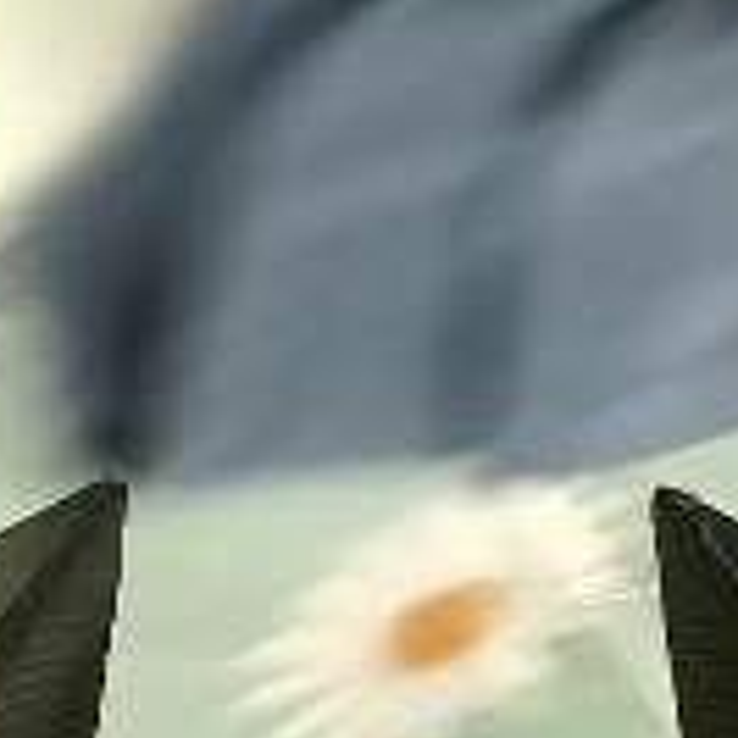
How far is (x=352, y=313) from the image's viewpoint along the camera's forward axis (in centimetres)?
27.1

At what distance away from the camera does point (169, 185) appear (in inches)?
9.00

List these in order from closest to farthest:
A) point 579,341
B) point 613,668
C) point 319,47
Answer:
point 319,47 → point 579,341 → point 613,668

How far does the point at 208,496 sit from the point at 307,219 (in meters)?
0.075

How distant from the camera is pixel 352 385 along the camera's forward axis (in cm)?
28.6

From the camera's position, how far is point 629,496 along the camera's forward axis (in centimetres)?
36.9

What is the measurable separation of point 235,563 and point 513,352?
0.081 m

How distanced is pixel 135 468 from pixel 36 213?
2.81 inches

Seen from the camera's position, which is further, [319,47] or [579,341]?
[579,341]

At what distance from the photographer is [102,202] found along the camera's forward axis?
0.225 metres

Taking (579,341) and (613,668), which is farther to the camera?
(613,668)

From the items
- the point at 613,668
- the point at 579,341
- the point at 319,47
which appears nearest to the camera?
the point at 319,47

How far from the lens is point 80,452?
265 mm

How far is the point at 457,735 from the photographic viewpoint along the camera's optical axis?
1.377ft

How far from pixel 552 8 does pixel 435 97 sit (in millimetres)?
26

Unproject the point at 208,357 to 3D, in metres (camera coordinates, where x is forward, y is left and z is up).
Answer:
(0.262, 0.031, 0.002)

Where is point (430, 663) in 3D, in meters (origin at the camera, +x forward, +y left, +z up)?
(0.382, -0.017, -0.084)

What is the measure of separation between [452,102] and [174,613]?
0.142 metres

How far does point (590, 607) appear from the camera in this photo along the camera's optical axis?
40.1cm

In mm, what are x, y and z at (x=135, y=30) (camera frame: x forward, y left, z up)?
(204, 36, 52)

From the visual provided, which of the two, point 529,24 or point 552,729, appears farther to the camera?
point 552,729

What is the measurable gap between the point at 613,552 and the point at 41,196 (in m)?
0.222

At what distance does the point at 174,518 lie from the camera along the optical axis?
292 mm
